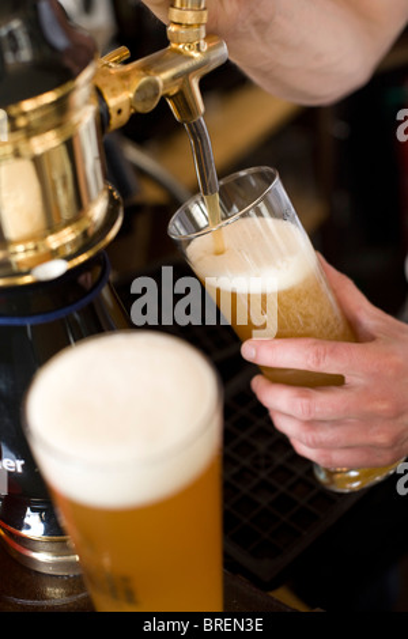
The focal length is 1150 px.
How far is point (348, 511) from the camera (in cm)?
61.2
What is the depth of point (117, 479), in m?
0.415
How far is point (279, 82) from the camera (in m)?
0.877
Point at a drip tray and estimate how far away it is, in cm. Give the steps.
Location: (257, 464)
Edges: (176, 265), (295, 556)
Size in the image = √((295 - 176)² + (556 - 265)²) = 314 px
True size ≈ 17.1 cm
Distance = focal length × true size / size in the image = 1150 × 17.1 / 314 = 62.6 cm
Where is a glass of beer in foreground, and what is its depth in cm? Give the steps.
Location: (267, 279)
Edges: (221, 181), (370, 483)
Size in the image = √((370 - 221)² + (483 - 181)²) = 337 px
True size ≈ 17.6 cm
Distance = focal length × true size / size in the image = 1150 × 17.6 / 337 = 60.1 cm
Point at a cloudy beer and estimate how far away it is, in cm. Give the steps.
Location: (135, 468)
Edges: (105, 337), (167, 609)
Size in the image = √((167 - 105)² + (609 - 337)²) = 279 px
True size ≈ 10.4 cm
Distance = focal length × true size / size in the image = 1150 × 10.4 / 279 = 42.9 cm
